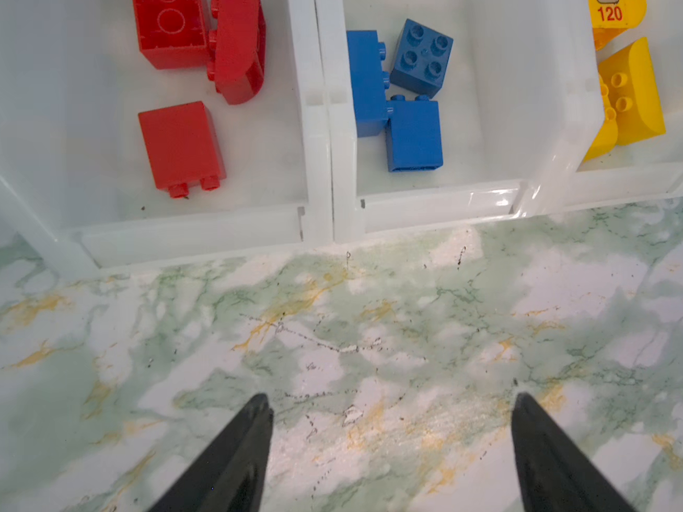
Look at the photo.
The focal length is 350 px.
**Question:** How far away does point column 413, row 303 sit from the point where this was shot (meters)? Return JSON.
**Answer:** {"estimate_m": 0.224}

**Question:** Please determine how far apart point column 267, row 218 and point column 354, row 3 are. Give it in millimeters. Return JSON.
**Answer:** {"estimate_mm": 146}

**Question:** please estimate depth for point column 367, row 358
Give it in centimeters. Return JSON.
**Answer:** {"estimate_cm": 22.2}

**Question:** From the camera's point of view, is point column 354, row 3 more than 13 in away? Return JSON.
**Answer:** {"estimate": false}

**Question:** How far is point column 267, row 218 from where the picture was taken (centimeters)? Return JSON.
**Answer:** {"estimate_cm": 17.1}

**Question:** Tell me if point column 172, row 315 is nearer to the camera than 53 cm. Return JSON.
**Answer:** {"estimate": true}

